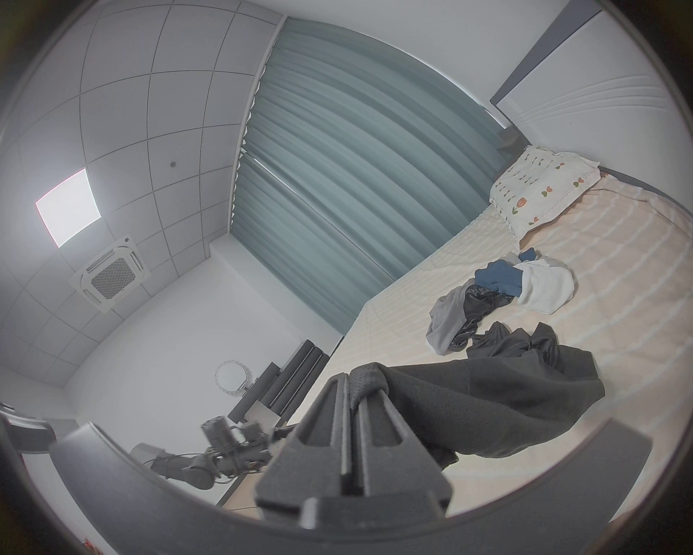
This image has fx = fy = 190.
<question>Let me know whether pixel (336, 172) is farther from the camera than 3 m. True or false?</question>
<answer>false</answer>
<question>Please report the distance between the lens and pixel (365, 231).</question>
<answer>1.89 m</answer>
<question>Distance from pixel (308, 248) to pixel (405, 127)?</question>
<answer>1.75 m</answer>
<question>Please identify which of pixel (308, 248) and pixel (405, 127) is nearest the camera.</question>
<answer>pixel (405, 127)</answer>
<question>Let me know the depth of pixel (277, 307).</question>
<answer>2.91 m</answer>
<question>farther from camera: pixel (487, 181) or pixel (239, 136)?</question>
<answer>pixel (239, 136)</answer>
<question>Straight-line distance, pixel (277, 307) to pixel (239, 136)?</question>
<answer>2.52 m</answer>
